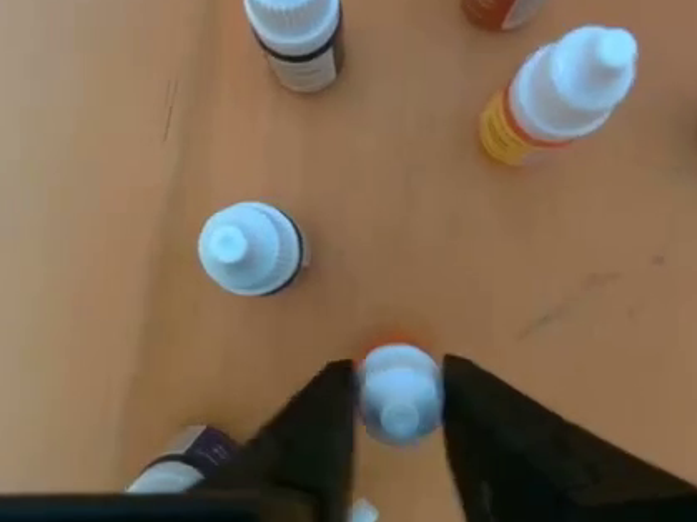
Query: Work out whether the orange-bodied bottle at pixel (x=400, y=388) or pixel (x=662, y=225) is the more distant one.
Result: Pixel (x=662, y=225) is the more distant one.
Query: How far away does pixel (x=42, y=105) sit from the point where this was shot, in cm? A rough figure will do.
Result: Estimated at 13 cm.
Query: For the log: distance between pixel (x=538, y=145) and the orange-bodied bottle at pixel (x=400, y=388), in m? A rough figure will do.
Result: Roughly 0.06 m in a straight line.
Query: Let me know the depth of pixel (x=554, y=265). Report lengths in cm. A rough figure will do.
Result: 13 cm or so.
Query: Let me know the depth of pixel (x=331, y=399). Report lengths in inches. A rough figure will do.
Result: Its depth is about 3 in.
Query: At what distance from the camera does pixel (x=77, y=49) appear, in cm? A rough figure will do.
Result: It's 13 cm away.
